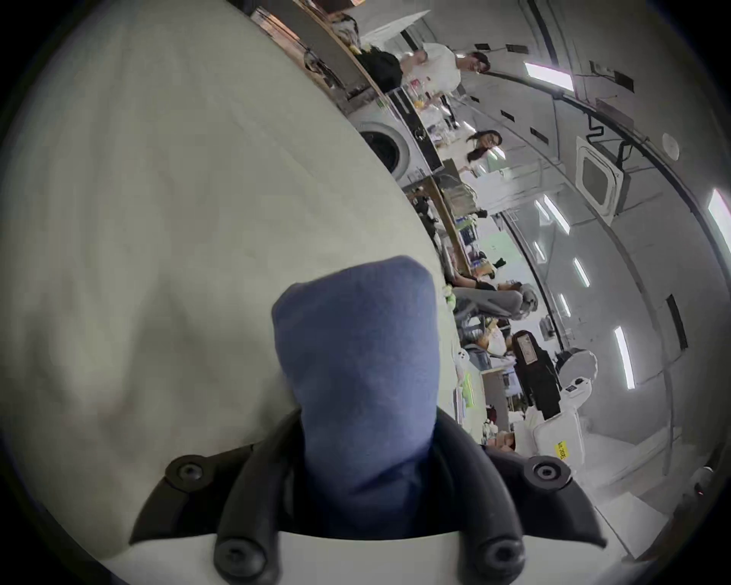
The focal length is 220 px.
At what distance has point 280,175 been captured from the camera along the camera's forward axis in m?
0.21

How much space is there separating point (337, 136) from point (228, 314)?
51.1 centimetres

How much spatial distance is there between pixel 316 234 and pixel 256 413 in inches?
7.80

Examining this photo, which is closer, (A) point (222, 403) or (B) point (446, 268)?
(A) point (222, 403)

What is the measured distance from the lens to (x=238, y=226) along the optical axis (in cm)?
15.3

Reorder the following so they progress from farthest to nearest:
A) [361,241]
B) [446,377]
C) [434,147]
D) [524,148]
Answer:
[524,148], [434,147], [446,377], [361,241]

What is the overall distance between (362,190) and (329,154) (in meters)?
0.11

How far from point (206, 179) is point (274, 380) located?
170 millimetres

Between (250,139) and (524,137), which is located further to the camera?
(524,137)

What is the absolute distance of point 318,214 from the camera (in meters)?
0.26

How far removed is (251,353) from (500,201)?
755.8 centimetres

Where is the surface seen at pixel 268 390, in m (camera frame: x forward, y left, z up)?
(0.136, 0.070, -0.070)

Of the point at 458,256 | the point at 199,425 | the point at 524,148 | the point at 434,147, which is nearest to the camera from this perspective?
the point at 199,425

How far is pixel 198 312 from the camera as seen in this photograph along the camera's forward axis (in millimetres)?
109

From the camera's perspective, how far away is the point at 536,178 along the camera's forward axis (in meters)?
4.71

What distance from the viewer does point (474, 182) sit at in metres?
5.76

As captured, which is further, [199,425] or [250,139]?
[250,139]

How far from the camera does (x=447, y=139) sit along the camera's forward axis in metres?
1.12

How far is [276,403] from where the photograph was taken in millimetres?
137

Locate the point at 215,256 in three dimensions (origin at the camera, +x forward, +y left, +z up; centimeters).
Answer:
(12.9, 10.7, 2.6)

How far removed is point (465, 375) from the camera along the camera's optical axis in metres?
0.76

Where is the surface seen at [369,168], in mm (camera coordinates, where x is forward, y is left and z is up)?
(586, -10, 377)

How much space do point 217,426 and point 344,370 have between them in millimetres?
105
